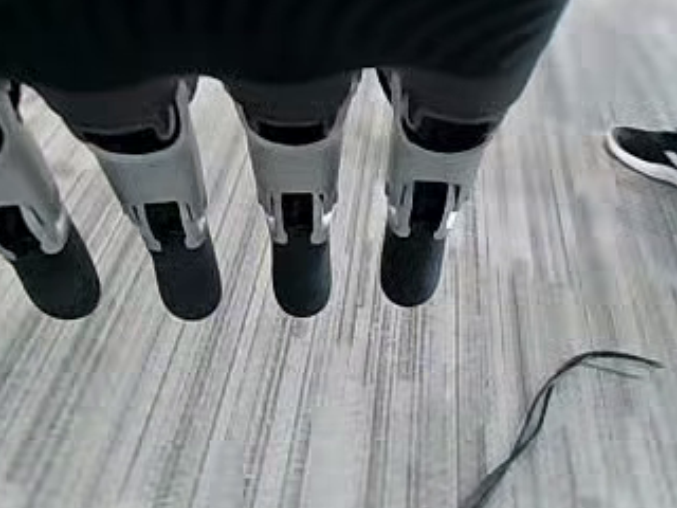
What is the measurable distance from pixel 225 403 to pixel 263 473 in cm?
8.6

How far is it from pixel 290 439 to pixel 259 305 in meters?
0.167

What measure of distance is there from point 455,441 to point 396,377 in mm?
96

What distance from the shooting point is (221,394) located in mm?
703

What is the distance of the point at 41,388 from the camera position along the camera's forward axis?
68.7 cm

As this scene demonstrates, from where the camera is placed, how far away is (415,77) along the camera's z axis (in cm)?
7.9

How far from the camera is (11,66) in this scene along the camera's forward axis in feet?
0.210

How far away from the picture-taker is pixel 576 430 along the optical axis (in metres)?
0.728

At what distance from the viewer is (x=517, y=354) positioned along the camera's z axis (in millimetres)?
782

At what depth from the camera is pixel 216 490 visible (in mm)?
638

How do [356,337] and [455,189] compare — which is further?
[356,337]

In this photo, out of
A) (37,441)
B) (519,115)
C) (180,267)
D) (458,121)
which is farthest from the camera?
(519,115)

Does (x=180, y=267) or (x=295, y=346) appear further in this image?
(x=295, y=346)

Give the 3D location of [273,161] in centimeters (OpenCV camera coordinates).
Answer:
(-1.1, -1.5, 11.5)

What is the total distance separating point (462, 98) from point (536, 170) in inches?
35.66

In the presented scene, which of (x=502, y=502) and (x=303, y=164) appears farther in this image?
(x=502, y=502)

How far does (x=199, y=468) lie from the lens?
0.649 meters

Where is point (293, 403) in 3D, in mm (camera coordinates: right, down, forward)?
(-48, 160, 705)

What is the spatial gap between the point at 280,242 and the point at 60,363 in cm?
63.9

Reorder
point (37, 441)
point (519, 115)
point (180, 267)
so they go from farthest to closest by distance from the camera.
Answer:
point (519, 115), point (37, 441), point (180, 267)

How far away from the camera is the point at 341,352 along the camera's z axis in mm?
752

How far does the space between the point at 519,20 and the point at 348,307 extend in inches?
28.77

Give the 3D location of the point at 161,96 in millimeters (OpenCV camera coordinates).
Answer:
(-21, -19, 84)
